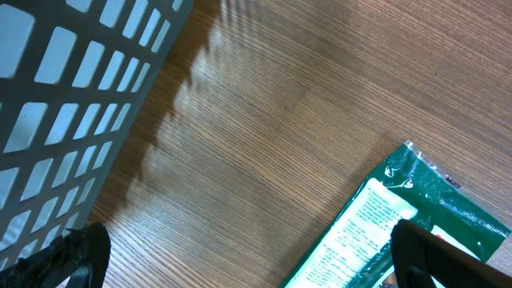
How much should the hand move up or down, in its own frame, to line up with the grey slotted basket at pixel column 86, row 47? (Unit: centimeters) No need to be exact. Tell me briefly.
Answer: You'd move 6 cm up.
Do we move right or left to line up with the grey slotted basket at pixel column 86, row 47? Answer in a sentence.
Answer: With respect to the fingers, the grey slotted basket at pixel column 86, row 47 is located on the left.
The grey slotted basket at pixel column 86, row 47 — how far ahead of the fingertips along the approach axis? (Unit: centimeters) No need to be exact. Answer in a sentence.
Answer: Along the tool axis, the grey slotted basket at pixel column 86, row 47 sits beyond the tool tip by 8 cm.
